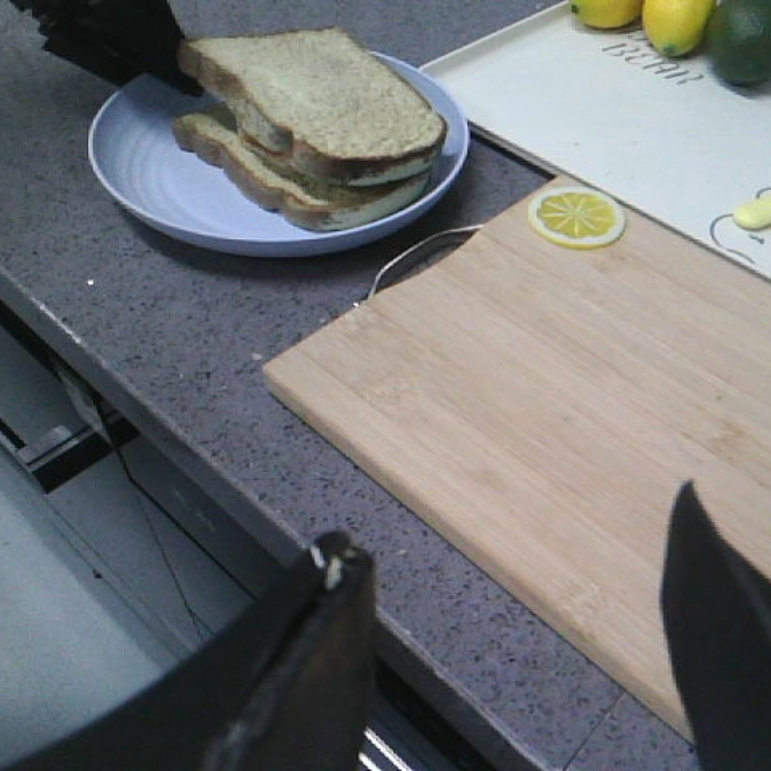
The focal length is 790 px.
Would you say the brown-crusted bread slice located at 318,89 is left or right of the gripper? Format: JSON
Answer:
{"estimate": "left"}
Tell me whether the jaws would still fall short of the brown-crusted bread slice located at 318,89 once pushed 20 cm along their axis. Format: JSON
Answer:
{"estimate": true}
